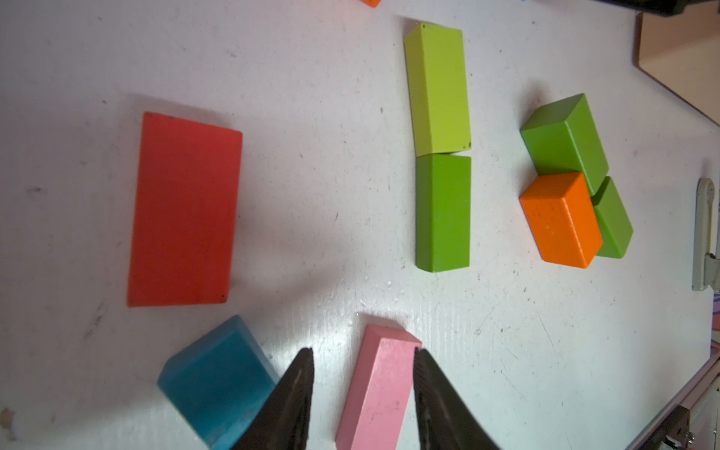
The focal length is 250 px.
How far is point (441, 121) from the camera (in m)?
0.133
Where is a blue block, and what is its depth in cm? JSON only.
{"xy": [218, 380], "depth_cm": 9.6}
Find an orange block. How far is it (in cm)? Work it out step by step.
Location: (556, 202)
Edges: (548, 175), (574, 266)
Span in pixels = √((574 - 548)² + (266 - 175)²) = 95 px
True span ≈ 6.5 cm
Distance from the camera = focal length · true span / span in pixels = 250 · 6.5 / 95 = 17.1 cm
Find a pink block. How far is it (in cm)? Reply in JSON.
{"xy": [381, 385], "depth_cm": 12.5}
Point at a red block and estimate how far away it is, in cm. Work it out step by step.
Location: (188, 172)
Edges: (176, 305), (193, 122)
Span in pixels = √((193 - 176)² + (305 - 122)²) = 184 px
True span ≈ 6.1 cm
Distance from the camera = focal length · true span / span in pixels = 250 · 6.1 / 184 = 8.3 cm
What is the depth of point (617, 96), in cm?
24.4
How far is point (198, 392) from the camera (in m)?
0.094
